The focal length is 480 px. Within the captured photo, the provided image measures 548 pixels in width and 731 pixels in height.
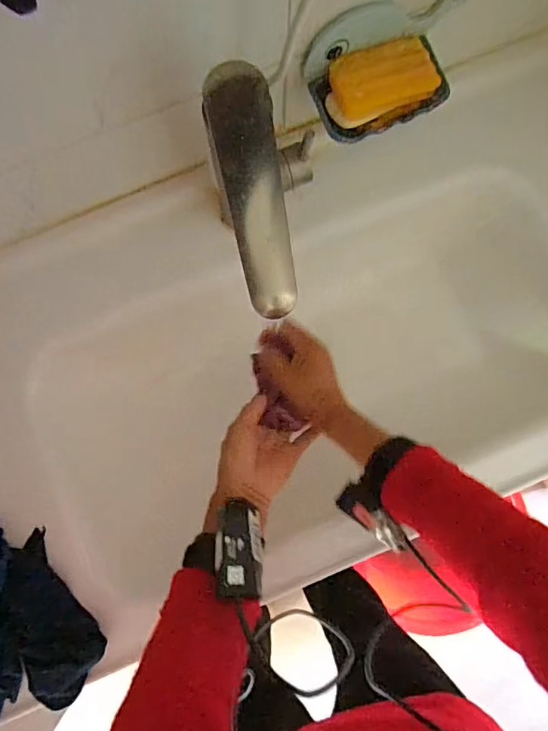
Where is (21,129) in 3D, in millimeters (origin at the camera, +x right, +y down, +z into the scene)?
(-221, -206, 419)

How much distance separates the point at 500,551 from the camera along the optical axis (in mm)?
320

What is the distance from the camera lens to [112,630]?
1.650 ft

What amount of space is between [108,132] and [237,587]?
1.307ft

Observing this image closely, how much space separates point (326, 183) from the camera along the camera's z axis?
0.637 meters

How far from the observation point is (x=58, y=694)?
0.478 m

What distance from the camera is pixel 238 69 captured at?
33.4cm

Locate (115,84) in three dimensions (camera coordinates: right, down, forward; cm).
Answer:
(-13.2, -23.4, 39.9)

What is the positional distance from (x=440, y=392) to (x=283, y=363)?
253mm

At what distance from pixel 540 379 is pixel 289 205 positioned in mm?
384

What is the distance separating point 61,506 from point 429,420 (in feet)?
1.510

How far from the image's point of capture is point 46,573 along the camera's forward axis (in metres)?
0.516

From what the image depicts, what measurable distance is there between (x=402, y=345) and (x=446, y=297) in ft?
0.277

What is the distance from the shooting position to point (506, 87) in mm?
562

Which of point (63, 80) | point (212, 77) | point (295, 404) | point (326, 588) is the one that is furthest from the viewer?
point (326, 588)

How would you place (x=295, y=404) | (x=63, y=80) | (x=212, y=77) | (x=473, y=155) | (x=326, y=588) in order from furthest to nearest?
1. (x=326, y=588)
2. (x=473, y=155)
3. (x=295, y=404)
4. (x=63, y=80)
5. (x=212, y=77)

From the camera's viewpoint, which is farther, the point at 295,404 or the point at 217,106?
the point at 295,404

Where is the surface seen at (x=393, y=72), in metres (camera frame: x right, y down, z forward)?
(0.112, -0.273, 0.447)

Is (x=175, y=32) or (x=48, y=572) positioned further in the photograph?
(x=48, y=572)

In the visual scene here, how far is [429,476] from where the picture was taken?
38.9 cm

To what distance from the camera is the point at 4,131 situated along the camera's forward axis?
41.7 cm

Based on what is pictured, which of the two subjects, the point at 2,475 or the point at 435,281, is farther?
the point at 435,281

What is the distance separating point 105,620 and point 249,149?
48.0cm
